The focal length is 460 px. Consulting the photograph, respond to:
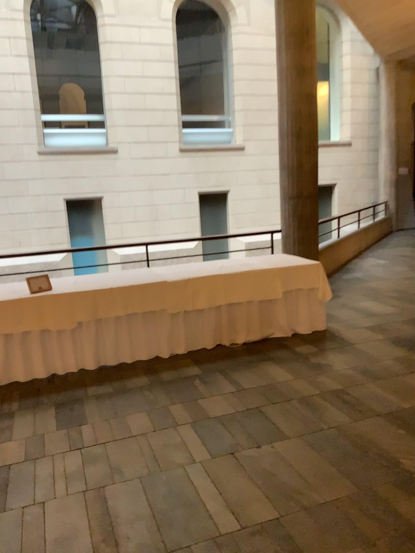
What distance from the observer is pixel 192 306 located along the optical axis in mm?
4438

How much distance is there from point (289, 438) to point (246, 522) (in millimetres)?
779

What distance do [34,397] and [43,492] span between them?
4.31ft

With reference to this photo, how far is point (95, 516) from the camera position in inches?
88.7

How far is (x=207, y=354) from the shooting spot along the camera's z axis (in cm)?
438

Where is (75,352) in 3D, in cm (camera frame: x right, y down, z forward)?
(-117, 73, 414)

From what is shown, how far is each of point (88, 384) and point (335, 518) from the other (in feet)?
7.64

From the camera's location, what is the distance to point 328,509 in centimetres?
219

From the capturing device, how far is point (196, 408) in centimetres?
331

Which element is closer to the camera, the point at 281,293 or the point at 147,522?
the point at 147,522

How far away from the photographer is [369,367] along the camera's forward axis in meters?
3.86

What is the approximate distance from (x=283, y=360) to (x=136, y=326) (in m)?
1.38

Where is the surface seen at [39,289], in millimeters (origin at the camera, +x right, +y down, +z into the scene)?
(-1561, 177, 4301)

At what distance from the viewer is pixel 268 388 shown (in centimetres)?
356

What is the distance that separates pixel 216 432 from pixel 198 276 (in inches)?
69.5

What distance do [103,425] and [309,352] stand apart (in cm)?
204

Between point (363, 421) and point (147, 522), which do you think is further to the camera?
point (363, 421)

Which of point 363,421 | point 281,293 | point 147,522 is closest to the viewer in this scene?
point 147,522

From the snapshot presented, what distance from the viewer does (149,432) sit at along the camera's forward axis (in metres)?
3.02

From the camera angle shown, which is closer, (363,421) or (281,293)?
(363,421)

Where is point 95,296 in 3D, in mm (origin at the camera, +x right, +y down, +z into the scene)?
(-995, 228, 4121)

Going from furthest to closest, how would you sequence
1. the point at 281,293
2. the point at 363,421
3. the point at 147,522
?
the point at 281,293, the point at 363,421, the point at 147,522

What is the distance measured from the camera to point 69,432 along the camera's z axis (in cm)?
309
